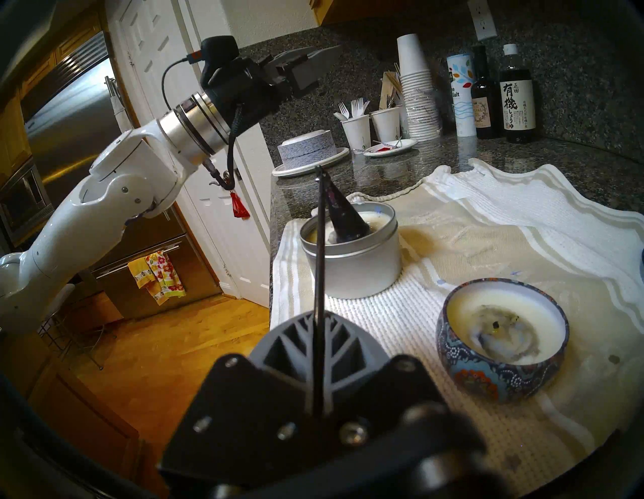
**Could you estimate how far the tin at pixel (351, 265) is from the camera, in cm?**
About 17.6 cm

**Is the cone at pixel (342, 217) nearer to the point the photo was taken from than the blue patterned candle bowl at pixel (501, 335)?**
No

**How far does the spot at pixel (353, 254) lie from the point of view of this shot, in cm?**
About 17.2 cm

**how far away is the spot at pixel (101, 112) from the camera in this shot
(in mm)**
About 1295 mm

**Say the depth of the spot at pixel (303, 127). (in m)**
About 0.896 m

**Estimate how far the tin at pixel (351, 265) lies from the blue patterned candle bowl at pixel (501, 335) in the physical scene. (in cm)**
About 10.0 cm

